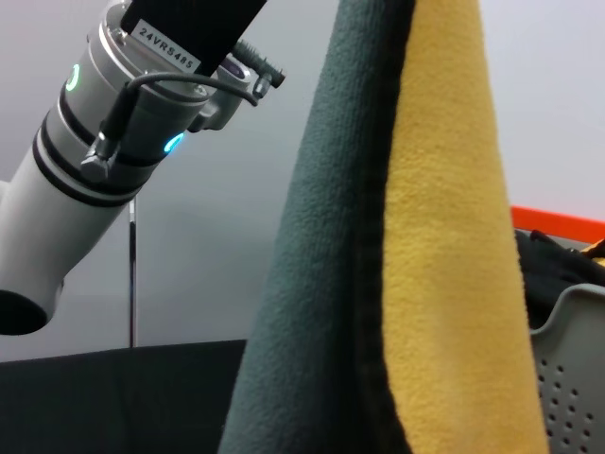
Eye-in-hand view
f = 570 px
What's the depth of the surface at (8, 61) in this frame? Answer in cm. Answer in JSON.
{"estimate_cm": 54.4}

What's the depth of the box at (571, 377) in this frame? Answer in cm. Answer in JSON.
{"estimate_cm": 31.6}

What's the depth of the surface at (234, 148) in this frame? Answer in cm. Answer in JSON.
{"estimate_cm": 63.1}

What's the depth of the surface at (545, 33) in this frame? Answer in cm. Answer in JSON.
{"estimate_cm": 60.9}

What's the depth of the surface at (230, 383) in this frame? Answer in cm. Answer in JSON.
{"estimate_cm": 56.3}

